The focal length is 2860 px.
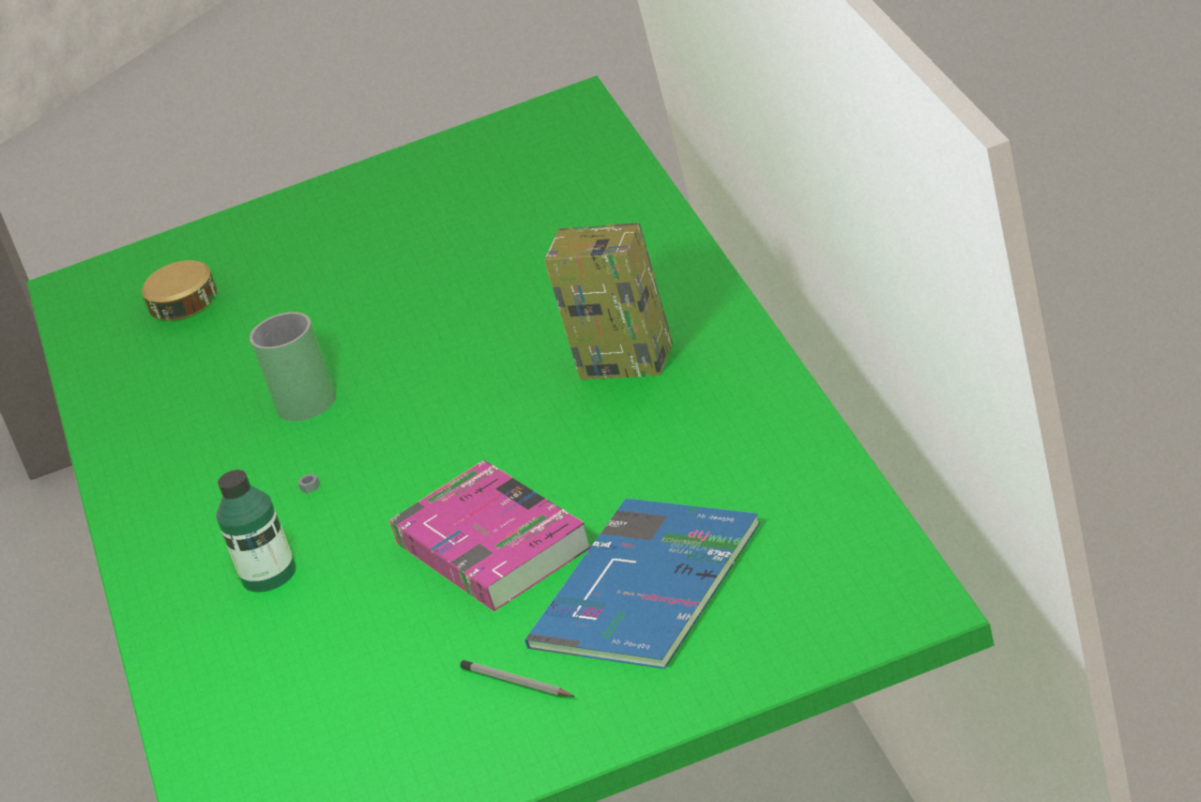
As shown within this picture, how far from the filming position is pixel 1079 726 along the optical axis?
2.734 m

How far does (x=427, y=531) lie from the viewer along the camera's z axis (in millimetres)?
2855

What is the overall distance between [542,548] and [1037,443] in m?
0.531

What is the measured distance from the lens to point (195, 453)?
3.135 metres

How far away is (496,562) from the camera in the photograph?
2784mm

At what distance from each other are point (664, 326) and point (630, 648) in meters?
0.511

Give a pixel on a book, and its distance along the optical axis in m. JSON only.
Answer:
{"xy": [644, 582], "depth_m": 2.732}

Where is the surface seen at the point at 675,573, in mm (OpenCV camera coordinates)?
(71, 165, 2733)

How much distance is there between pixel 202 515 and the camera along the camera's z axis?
3032mm

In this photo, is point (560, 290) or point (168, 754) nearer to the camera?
point (168, 754)

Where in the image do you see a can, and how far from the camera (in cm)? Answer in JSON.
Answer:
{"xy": [179, 290], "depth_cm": 336.8}

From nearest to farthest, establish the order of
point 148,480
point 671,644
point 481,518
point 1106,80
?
point 671,644
point 481,518
point 148,480
point 1106,80

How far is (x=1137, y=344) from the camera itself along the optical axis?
14.781 feet

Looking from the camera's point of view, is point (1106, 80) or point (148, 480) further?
point (1106, 80)

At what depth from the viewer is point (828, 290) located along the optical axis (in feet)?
10.255

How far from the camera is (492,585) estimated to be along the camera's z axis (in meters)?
2.761

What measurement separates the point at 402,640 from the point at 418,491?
243 millimetres

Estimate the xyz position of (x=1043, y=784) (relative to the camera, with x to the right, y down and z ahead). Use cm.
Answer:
(46.2, 39.9, 297.9)

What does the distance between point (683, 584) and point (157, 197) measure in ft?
10.525
